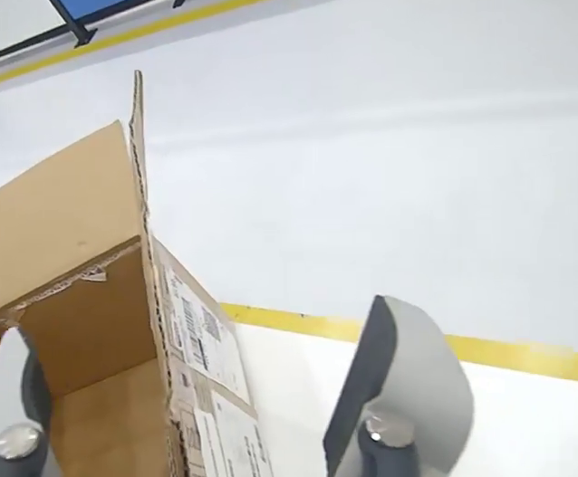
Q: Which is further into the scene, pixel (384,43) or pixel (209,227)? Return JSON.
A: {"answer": "pixel (384,43)"}
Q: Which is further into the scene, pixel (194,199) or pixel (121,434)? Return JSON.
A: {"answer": "pixel (194,199)"}
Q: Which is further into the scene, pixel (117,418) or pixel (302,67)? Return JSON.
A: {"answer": "pixel (302,67)"}
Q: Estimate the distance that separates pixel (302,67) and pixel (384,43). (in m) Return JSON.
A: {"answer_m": 0.28}
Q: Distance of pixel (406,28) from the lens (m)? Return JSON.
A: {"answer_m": 1.59}
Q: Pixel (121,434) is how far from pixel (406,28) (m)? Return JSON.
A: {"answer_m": 1.58}
